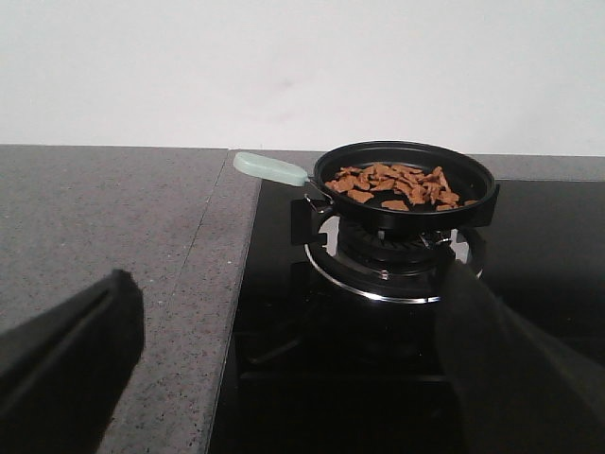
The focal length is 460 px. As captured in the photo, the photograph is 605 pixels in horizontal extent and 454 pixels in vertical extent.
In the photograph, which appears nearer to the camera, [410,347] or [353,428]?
[353,428]

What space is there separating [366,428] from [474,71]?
0.53 metres

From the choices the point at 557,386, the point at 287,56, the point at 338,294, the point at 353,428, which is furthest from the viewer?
the point at 287,56

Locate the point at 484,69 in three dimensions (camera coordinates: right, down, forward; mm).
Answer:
(254, -191, 654)

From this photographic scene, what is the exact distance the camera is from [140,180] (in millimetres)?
610

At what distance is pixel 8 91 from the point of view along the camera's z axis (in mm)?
671

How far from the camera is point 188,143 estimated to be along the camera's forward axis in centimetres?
71.2

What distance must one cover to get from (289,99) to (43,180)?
347mm

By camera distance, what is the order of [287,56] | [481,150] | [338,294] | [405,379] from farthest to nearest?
[481,150], [287,56], [338,294], [405,379]

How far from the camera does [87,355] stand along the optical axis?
0.262 feet

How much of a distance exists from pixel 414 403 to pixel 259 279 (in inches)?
6.93

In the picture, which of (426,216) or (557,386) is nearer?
(557,386)

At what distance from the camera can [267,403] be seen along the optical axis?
314 millimetres

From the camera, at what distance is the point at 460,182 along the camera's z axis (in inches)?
18.18

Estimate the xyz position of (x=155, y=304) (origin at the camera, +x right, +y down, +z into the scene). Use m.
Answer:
(-0.127, 0.085, 0.402)

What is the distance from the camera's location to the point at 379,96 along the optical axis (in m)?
0.67

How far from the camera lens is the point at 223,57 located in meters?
0.65

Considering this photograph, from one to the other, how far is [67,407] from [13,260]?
0.45m

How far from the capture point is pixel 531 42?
0.64 meters

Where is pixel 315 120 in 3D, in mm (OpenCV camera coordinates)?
(18, -128, 694)

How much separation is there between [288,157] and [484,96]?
297mm

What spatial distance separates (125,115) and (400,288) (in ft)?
1.62

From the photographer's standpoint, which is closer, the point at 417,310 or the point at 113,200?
the point at 417,310
